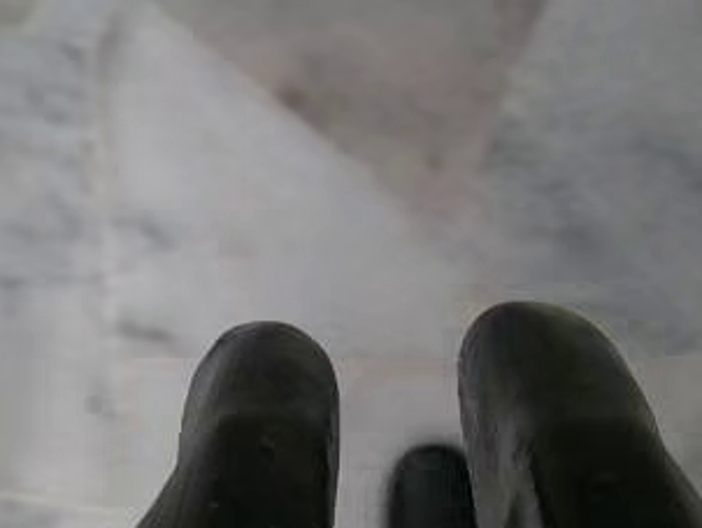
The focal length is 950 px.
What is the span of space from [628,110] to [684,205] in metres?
0.075

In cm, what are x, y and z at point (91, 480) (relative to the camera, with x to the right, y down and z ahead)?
(-17.6, 14.9, 62.8)

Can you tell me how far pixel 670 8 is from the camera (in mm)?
652

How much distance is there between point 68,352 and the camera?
0.633 metres

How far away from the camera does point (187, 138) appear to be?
0.640 meters

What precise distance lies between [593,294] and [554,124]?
0.118m

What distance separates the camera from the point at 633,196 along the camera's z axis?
25.24 inches

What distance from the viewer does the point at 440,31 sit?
2.120 feet

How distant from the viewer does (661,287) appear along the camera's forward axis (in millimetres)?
637

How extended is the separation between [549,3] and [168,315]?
33.5 cm

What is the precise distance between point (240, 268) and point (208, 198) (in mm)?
52

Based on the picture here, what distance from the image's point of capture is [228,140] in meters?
0.640

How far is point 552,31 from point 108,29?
0.991 ft

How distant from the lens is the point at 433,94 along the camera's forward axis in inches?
25.32

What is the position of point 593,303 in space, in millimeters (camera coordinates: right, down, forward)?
(165, 28, 635)

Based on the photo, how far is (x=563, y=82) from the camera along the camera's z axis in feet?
2.118

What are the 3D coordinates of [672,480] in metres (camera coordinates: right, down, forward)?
(0.025, 0.017, 0.070)

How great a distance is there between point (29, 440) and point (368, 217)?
277 millimetres
